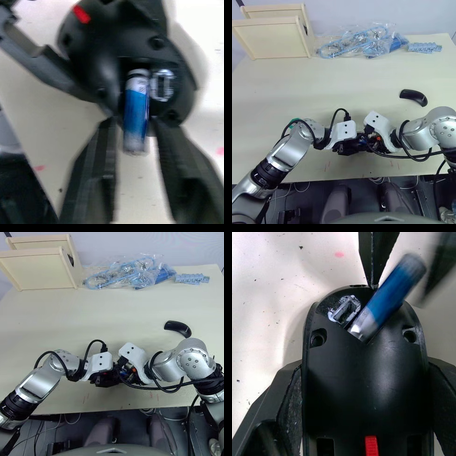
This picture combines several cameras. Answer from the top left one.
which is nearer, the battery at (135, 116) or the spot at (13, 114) Should be the battery at (135, 116).
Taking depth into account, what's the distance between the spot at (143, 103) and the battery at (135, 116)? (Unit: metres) About 0.008 m apart.
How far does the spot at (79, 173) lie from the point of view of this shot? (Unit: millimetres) 64 mm, roughly.
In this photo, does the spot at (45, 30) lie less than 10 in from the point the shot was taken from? yes
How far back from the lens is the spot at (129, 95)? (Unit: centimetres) Estimated at 9.7 cm.
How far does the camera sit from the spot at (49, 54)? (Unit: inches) Estimated at 3.8 in.
